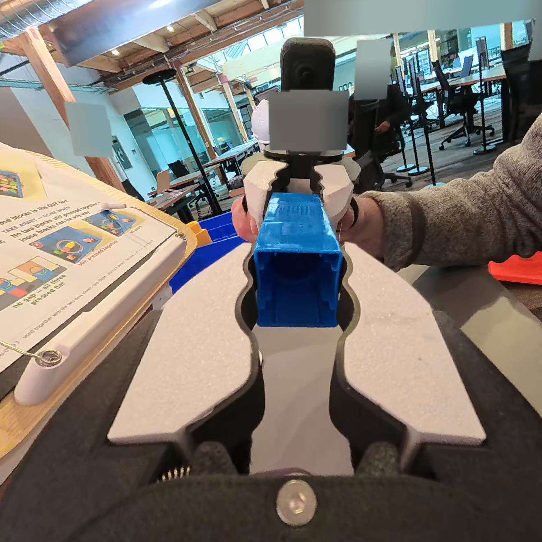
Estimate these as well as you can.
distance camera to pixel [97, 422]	2.6 inches.
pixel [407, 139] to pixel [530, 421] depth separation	186.0 inches.
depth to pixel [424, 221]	14.7 inches.
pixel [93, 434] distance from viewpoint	2.5 inches.
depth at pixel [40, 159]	15.6 inches.
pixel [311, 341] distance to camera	16.0 inches.
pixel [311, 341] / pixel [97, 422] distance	14.0 inches.
